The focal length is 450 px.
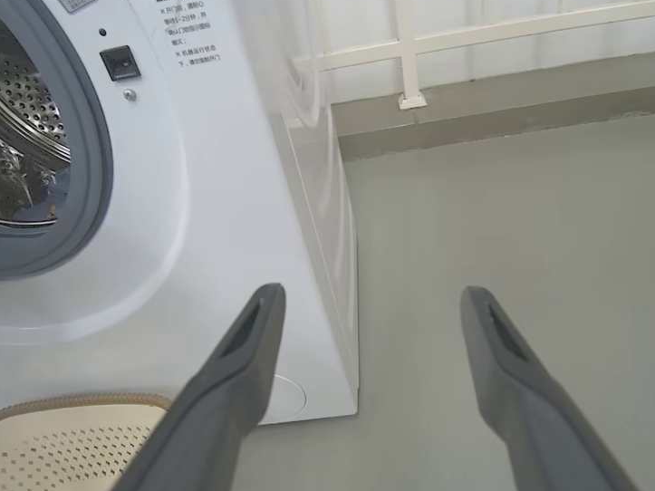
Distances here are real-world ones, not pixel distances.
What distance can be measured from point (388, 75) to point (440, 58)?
15.3 cm

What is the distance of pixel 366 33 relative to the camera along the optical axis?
1.010 m

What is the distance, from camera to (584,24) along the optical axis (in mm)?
959

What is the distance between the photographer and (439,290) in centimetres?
69.0

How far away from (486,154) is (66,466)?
0.919m

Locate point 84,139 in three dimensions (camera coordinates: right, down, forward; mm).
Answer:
(-185, -81, 349)

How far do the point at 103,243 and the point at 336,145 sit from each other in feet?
1.208

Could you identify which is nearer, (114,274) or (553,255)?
(114,274)

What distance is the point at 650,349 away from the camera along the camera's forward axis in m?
0.531

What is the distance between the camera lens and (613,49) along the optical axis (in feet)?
3.550

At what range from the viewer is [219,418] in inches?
2.69

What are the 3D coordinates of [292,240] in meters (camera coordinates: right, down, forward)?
(-0.029, -0.005, 0.377)

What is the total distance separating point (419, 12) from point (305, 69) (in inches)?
25.73

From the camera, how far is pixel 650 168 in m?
0.803

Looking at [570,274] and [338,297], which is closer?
[338,297]

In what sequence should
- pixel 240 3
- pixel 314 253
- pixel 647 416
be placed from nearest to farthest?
1. pixel 240 3
2. pixel 314 253
3. pixel 647 416

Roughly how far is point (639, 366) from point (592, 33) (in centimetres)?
93.0

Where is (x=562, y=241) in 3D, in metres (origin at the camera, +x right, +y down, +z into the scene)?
(0.386, -0.007, 0.711)

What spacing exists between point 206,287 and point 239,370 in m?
0.352

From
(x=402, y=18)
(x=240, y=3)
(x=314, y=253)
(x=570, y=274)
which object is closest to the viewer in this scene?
(x=240, y=3)

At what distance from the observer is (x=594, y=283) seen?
0.630 metres

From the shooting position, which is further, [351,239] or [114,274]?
[351,239]

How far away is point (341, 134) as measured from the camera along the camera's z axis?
104.0 cm
